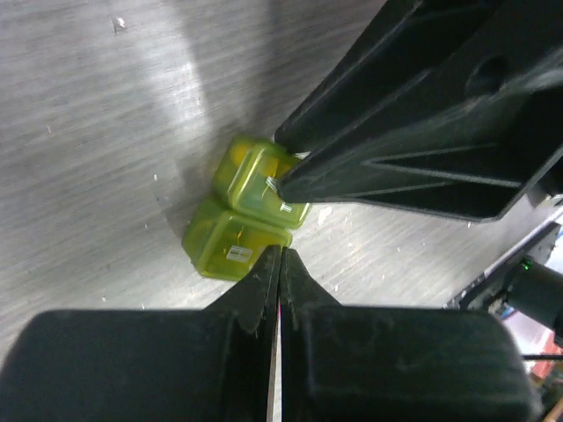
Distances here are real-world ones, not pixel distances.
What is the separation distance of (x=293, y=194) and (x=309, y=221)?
61 mm

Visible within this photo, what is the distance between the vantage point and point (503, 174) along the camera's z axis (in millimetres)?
106

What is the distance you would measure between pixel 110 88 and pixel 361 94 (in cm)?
8.5

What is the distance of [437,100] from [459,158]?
0.031m

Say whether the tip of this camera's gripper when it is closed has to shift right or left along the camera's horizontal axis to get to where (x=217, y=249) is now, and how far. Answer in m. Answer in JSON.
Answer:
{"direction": "left", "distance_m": 0.022}

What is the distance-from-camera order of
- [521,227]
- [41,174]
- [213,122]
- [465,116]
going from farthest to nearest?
1. [521,227]
2. [213,122]
3. [41,174]
4. [465,116]

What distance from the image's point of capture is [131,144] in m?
0.123

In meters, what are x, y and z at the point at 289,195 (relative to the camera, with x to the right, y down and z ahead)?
(0.003, -0.006, 0.132)

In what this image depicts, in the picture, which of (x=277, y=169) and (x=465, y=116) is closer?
(x=465, y=116)

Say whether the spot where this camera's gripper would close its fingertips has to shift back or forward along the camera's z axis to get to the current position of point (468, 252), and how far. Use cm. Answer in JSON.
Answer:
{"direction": "forward", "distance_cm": 18.2}

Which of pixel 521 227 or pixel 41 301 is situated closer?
pixel 41 301

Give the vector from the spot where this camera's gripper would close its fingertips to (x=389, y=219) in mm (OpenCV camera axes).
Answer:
(75, -12, 83)

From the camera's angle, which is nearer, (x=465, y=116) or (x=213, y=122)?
(x=465, y=116)

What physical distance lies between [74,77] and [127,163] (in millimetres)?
32

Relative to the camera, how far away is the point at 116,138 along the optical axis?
120 mm

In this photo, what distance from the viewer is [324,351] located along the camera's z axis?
35 mm

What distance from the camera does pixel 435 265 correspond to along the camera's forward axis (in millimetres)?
304

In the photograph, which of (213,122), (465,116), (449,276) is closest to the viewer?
(465,116)

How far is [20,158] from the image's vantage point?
107 millimetres

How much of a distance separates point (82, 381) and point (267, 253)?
100mm

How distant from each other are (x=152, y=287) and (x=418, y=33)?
14.1cm

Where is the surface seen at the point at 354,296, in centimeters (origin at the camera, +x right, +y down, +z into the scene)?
(5.3, 6.1, 24.9)

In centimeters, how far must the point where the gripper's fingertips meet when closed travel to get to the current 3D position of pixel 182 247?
4.2

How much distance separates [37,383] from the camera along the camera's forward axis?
0.030 meters

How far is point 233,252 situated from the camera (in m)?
0.136

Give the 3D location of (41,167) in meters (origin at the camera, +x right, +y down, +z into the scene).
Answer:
(-0.078, -0.015, 0.111)

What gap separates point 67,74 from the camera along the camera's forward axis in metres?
0.104
